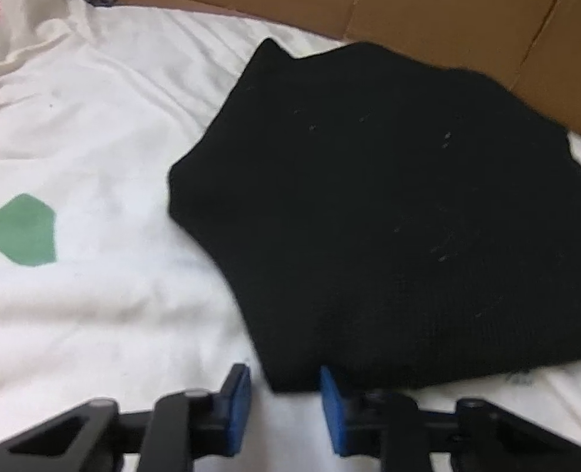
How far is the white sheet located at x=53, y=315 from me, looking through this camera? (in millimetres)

155 millimetres

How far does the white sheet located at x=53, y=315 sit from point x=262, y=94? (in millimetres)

168 millimetres

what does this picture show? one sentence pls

A gripper's two fingers are near the edge of a black cloth lying on a white sheet, with brown cardboard behind it.

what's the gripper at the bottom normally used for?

Grasping and picking up objects

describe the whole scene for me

A black piece of fabric lies spread out on a white cloth that has a green shape on it at the left. Brown cardboard runs along the top of the view. Two dark gripper fingers with blue-grey tips reach in from the bottom edge.

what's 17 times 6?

17 times 6 is 102.

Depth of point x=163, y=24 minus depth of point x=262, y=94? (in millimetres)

101 millimetres

